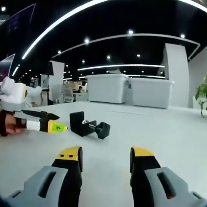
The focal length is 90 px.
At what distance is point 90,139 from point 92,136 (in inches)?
0.60

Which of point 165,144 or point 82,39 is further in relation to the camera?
point 82,39

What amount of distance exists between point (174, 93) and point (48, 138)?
2977 millimetres

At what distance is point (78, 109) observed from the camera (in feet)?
1.84

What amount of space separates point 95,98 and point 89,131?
728mm

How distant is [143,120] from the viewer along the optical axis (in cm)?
35.2

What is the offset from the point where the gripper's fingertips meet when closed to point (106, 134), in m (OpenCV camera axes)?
(-0.009, 0.012, 0.062)

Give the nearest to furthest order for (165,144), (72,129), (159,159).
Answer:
(159,159) < (165,144) < (72,129)

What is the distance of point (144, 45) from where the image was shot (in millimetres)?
2842

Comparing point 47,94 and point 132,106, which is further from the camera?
point 47,94

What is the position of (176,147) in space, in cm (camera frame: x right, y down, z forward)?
(16.4, 10.0, 13.8)

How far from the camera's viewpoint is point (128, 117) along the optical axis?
1.311 feet

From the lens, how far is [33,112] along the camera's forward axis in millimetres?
193

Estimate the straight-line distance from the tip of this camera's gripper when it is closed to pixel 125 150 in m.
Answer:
0.06

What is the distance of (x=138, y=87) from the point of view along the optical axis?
2.389 ft

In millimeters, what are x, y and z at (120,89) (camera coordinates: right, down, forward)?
(153, -127, 802)

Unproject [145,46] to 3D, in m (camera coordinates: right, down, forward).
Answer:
(1.714, -2.369, 2.909)

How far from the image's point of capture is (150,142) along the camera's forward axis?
181mm

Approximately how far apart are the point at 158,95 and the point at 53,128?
2.481 feet

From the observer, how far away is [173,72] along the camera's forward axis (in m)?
2.04

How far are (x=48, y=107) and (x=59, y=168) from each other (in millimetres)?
624

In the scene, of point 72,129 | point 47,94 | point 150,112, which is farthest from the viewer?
point 47,94

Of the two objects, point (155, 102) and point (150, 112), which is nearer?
point (150, 112)

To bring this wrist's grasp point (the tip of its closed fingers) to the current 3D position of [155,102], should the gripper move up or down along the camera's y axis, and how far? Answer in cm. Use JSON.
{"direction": "up", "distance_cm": 6.5}

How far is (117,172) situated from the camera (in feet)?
0.33

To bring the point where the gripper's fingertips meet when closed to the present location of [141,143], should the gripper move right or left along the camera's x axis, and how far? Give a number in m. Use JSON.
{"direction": "right", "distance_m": 0.071}

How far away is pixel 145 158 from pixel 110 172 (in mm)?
61
